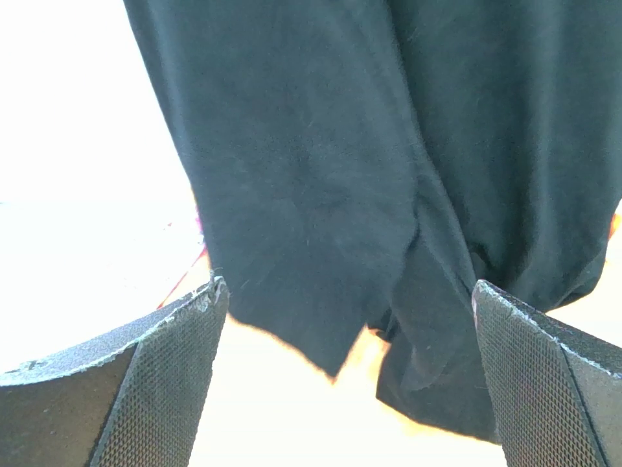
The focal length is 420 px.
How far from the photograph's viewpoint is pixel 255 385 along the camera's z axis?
0.540 metres

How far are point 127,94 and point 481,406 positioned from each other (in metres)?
0.623

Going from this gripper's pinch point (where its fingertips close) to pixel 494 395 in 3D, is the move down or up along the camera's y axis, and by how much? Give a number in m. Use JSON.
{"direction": "down", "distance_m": 0.028}

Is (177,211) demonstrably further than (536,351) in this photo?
Yes

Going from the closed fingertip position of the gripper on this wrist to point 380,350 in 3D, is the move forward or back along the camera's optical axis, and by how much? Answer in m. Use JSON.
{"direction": "forward", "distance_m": 0.376}

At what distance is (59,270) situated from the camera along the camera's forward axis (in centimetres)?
55.2

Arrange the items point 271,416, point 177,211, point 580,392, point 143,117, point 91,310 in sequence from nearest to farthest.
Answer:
point 580,392, point 271,416, point 91,310, point 143,117, point 177,211

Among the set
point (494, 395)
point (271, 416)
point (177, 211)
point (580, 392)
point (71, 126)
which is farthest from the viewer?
point (177, 211)

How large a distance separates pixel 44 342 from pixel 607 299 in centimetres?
68.7

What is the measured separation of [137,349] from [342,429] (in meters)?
0.447

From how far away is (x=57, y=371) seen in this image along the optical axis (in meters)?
0.073

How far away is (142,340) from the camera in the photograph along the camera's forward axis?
0.093 meters

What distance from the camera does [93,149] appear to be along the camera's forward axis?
634mm

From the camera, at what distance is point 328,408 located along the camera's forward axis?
0.499 meters

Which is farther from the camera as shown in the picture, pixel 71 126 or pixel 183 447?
pixel 71 126

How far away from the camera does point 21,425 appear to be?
60 mm

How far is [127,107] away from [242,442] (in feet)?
1.615

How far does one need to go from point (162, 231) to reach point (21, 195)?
0.654 ft

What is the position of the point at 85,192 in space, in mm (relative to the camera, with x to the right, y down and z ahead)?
(-330, -59, 649)

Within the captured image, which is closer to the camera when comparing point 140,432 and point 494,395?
point 140,432

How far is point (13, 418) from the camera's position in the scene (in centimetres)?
5.9

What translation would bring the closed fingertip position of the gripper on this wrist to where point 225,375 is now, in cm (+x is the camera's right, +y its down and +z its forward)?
(-12.3, 16.4, 40.9)

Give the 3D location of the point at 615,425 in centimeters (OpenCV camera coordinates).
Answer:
(4.9, 3.1, 6.3)

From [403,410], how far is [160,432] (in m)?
0.417

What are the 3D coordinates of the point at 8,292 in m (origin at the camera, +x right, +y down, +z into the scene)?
(-0.357, 0.071, 0.530)

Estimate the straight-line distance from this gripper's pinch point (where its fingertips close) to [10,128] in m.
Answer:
0.568

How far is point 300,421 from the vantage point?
498 millimetres
